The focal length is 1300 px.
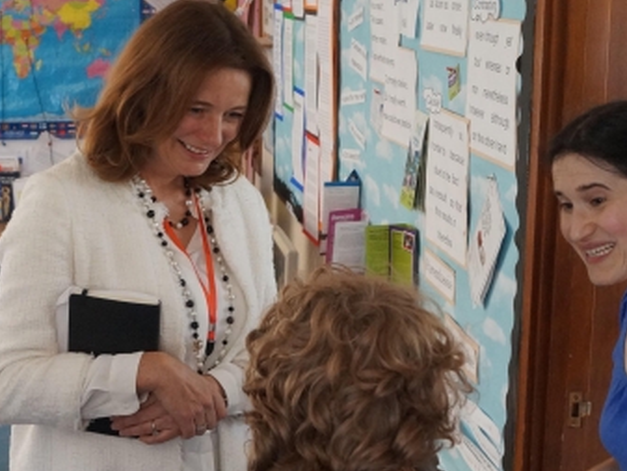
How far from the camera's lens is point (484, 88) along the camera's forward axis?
2.09 meters

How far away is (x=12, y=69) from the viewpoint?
19.5 feet

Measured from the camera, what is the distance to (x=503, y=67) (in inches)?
78.5

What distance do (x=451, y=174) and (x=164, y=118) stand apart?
642 millimetres

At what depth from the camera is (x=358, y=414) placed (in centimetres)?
121

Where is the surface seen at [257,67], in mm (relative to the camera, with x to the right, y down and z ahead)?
(-84, -250, 1968)

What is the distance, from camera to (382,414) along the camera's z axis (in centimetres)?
123

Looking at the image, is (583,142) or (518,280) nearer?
(583,142)

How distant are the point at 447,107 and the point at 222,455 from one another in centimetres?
76

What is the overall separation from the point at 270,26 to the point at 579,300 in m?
3.38

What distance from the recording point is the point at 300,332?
4.12 feet

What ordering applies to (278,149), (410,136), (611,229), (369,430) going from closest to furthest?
(369,430), (611,229), (410,136), (278,149)

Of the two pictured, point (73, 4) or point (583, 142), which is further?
point (73, 4)

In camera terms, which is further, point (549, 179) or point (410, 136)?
point (410, 136)

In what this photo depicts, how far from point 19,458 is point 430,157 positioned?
0.97 metres

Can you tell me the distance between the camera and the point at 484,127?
2.10m

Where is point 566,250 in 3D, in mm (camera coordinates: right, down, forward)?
(359, 22, 1848)

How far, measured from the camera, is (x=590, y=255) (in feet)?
5.45

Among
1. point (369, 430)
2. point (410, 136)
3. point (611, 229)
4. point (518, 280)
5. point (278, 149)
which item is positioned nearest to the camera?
point (369, 430)

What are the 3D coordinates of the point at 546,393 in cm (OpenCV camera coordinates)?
(34, 23, 191)

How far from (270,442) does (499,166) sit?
0.89 metres

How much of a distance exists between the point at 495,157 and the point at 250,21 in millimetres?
3656

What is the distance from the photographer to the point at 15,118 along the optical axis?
5.97m
